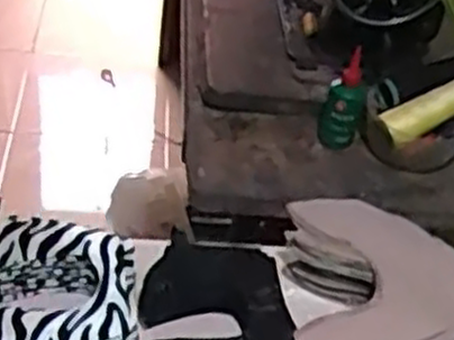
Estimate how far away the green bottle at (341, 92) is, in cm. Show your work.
Endpoints: (361, 47), (322, 146)
True size: about 12.3 cm
Apparent size = sqrt((361 - 322)^2 + (146 - 47)^2) = 106 px
Focal length: about 850 px
Distance from the camera = focal length * true size / apparent size = 850 * 12.3 / 106 = 98.6 cm
